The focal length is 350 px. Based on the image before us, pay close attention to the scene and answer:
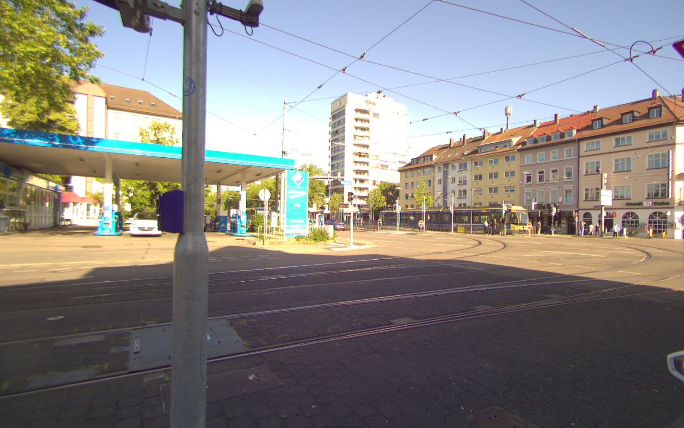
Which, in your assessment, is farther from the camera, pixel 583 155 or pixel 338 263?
pixel 583 155

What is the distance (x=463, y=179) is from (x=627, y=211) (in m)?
28.7

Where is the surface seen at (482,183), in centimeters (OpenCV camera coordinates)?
(2747, -633, 6989)

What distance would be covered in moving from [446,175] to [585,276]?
72000 millimetres

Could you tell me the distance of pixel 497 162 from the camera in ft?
220

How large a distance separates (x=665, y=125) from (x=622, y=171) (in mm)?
7119

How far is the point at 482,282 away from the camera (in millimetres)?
7556

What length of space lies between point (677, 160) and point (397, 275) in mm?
55603

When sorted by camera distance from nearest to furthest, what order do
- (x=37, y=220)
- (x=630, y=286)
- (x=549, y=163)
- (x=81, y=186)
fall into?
(x=630, y=286) → (x=37, y=220) → (x=81, y=186) → (x=549, y=163)

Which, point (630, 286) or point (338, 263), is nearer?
point (630, 286)

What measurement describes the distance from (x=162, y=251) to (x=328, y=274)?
349 inches

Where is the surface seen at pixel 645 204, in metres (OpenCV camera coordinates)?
(40.61, -1.49, 47.36)

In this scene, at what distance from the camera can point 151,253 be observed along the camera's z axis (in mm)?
13353

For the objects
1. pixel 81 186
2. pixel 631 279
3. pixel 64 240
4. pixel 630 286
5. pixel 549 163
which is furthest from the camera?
pixel 549 163

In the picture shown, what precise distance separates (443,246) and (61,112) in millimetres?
50627

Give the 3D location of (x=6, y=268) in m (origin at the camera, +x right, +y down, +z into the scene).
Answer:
(-9.30, 1.36, 9.65)

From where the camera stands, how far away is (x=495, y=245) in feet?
58.6

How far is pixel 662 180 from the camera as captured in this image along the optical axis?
45.9m

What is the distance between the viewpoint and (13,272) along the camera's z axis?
838cm

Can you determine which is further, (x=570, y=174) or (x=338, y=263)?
(x=570, y=174)

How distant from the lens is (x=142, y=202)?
160ft

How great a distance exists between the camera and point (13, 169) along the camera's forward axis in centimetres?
2269

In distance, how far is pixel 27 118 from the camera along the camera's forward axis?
4113 cm
